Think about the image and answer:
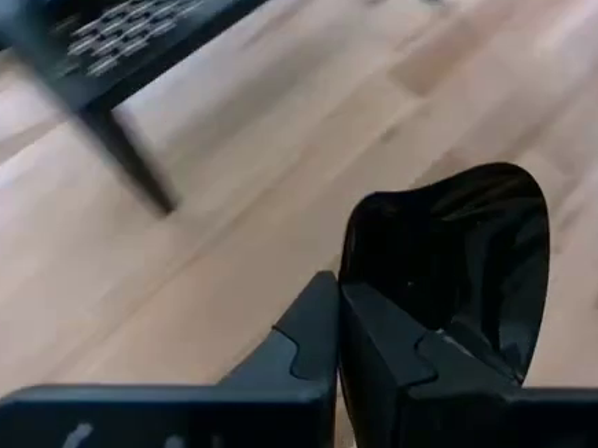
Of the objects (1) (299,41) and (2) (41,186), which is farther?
(1) (299,41)

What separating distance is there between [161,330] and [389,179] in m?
0.191

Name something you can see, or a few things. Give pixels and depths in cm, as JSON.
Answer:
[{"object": "glossy black mini plate", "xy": [462, 265], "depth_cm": 12.7}]

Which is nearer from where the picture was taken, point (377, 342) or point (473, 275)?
point (377, 342)

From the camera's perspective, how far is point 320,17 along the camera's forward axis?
15.27 inches

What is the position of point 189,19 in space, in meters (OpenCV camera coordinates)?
(-0.052, -0.096, 0.207)

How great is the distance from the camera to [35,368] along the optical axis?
27.7 cm

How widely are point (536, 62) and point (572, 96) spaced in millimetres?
42

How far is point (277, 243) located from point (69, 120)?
19.1cm

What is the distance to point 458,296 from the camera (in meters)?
0.129

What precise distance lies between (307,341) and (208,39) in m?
0.185

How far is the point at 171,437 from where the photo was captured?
0.116ft

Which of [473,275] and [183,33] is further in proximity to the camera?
[183,33]

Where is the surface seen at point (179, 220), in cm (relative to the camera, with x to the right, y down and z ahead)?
(-8.5, -0.3, 31.5)

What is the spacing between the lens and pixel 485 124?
351 mm

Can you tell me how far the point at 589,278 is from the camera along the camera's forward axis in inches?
12.06

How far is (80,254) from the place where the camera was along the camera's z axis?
30.4 centimetres

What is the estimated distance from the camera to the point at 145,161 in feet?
0.827
